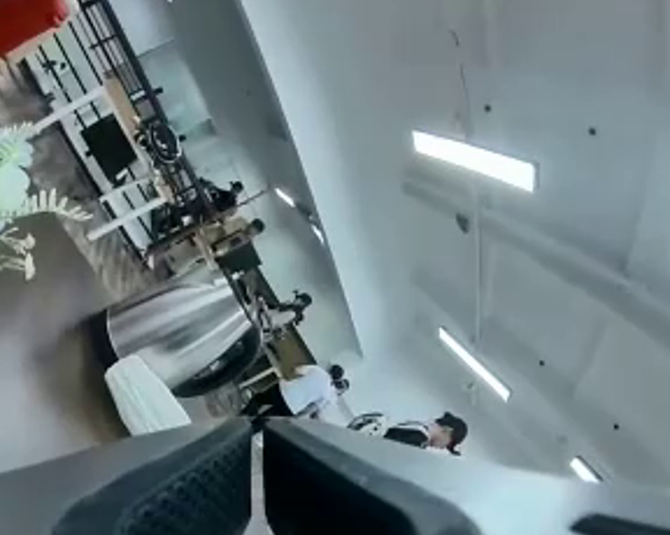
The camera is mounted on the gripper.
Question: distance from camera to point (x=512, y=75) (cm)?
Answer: 254cm

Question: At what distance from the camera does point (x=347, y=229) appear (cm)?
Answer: 443cm

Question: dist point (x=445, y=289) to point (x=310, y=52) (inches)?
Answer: 130in

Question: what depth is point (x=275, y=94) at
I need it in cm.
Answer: 322cm

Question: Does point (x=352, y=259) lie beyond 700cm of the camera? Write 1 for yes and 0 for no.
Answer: 0

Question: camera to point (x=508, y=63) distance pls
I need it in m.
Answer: 2.52m

